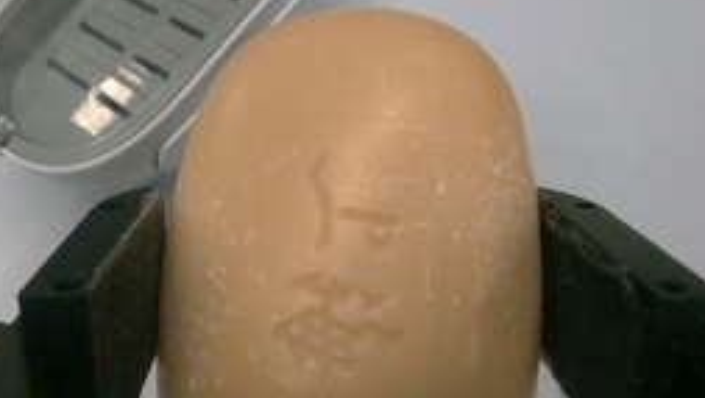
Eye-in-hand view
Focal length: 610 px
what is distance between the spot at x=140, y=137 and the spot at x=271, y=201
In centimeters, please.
Around 9.4 centimeters
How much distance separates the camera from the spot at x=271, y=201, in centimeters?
Around 8.5 centimeters
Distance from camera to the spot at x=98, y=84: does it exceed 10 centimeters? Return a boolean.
True
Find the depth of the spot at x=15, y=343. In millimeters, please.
Around 69 millimeters
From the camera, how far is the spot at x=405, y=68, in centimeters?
Around 9.3 centimeters
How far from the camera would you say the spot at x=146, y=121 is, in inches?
Around 6.5 inches
